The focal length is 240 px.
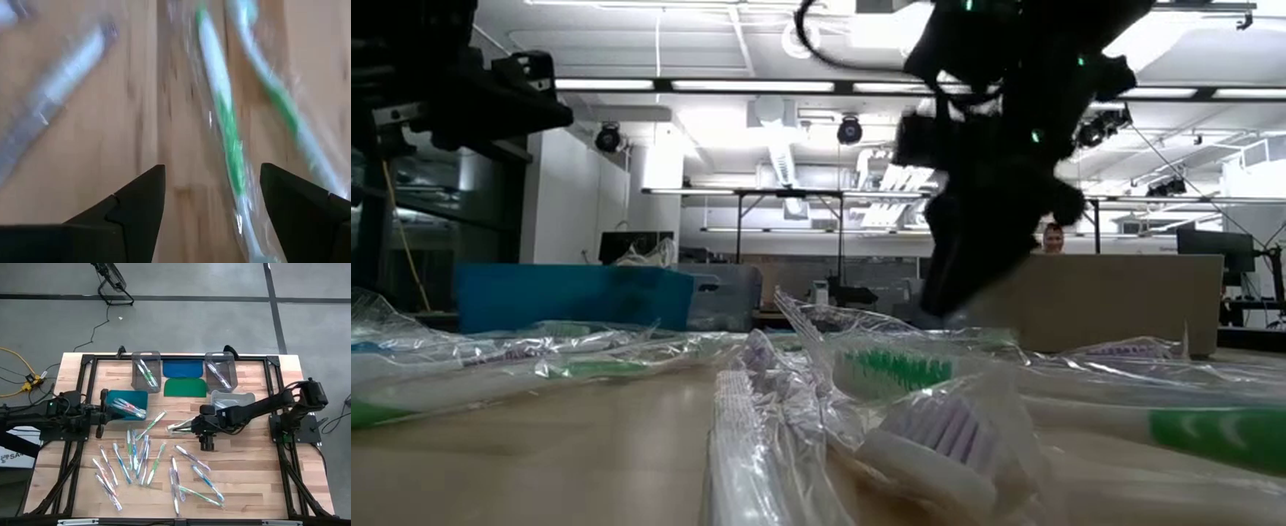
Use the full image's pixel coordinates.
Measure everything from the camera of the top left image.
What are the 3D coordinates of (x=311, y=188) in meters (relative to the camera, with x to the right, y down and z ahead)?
(0.045, 0.019, 0.074)

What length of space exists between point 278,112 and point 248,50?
4.4cm

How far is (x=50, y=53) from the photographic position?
0.476ft

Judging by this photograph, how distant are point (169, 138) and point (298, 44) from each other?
0.348 feet

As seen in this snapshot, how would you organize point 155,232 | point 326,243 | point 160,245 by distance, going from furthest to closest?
point 160,245 → point 155,232 → point 326,243

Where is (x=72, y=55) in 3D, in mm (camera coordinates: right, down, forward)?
(-61, -45, 144)

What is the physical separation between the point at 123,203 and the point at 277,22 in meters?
0.152

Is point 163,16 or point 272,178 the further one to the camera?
point 163,16

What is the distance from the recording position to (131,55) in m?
0.147

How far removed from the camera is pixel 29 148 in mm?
137

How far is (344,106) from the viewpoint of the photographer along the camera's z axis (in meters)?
0.146

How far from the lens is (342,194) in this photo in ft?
0.449

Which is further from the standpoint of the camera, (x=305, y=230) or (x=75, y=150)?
(x=75, y=150)

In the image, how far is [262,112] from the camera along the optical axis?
0.143 meters

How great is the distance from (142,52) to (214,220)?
109 millimetres

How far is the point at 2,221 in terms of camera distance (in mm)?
131

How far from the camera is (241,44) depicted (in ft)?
0.490
